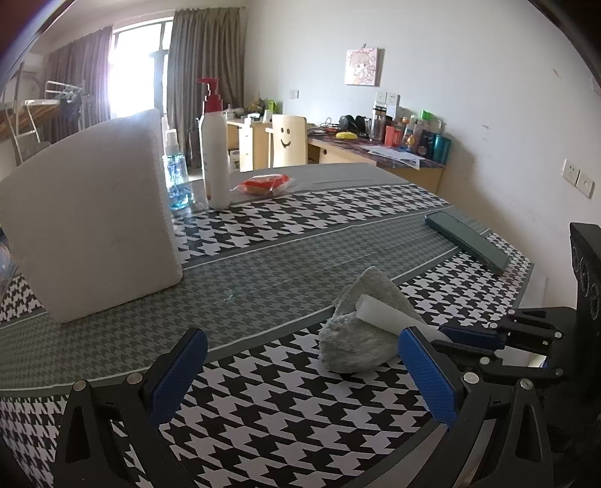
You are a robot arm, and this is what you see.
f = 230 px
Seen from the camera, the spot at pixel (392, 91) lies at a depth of 102.4 cm.
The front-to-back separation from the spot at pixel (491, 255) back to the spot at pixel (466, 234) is 4.0 cm.
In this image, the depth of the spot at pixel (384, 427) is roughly 11.4 cm.
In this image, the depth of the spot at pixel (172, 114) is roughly 246.7 cm.
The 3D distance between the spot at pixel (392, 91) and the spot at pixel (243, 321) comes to 147.7 cm.
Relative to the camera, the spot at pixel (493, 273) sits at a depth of 25.1 cm.
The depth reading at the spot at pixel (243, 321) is 17.7 cm.
